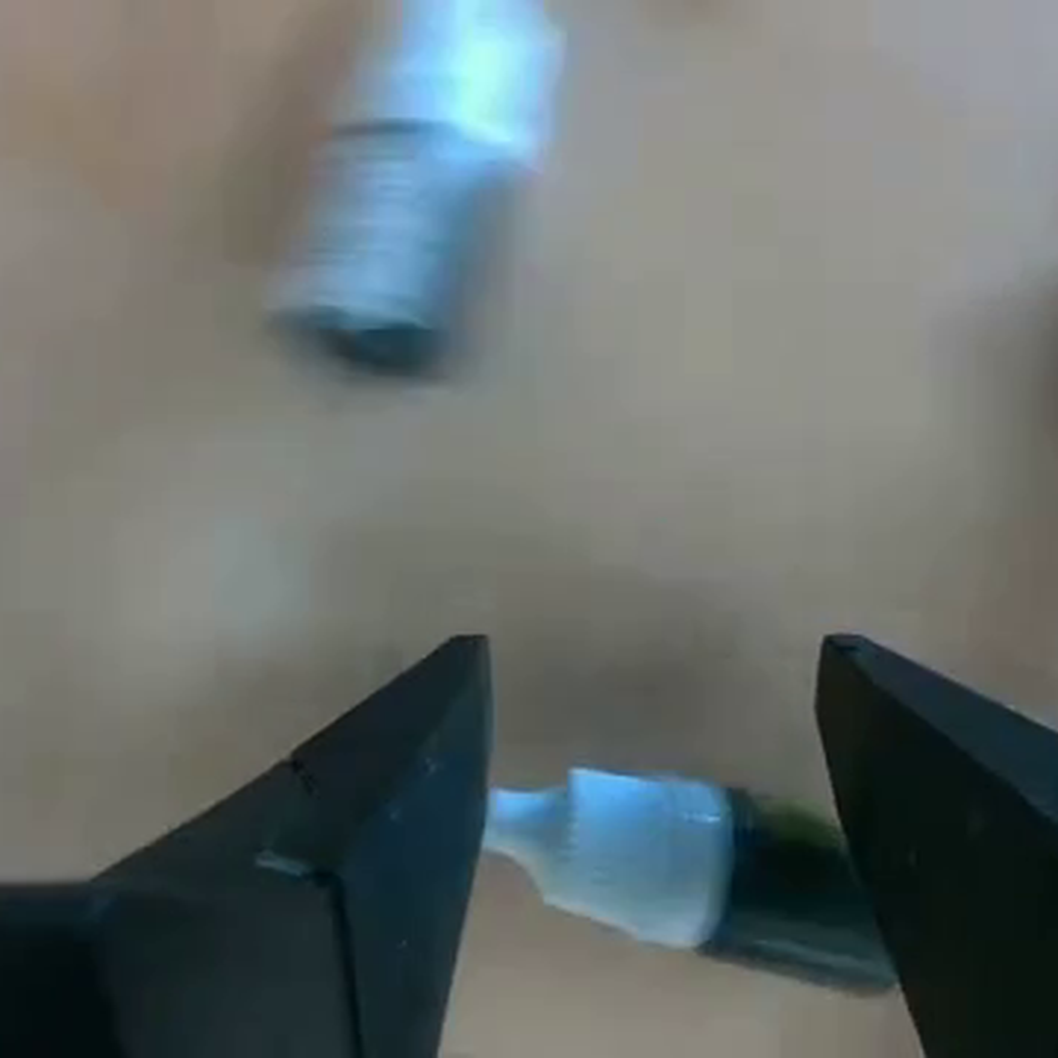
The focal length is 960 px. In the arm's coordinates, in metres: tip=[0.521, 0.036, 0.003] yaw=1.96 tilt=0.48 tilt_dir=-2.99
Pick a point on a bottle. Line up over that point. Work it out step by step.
Bottle: at (686, 862)
Spot straight below the gripper: (670, 690)
Offset right in the image ≈ -0.001 m
Offset up in the image ≈ -0.017 m
Image right, in the arm's axes = (cos(yaw), sin(yaw)) = (cos(1.96), sin(1.96)) = (-0.379, 0.925)
Image up, in the arm's axes = (-sin(yaw), cos(yaw)) = (-0.925, -0.379)
Move = offset right × image right + offset up × image up = -0.001 × (-0.379, 0.925) + (-0.017) × (-0.925, -0.379) = (0.016, 0.006) m
Goal = tip + move = (0.521, 0.036) + (0.016, 0.006) = (0.537, 0.042) m
Length of the move = √(0.016² + 0.006²) = 0.017 m
Lined up already (within 0.02 m)? 0.017 < 0.02, so yes
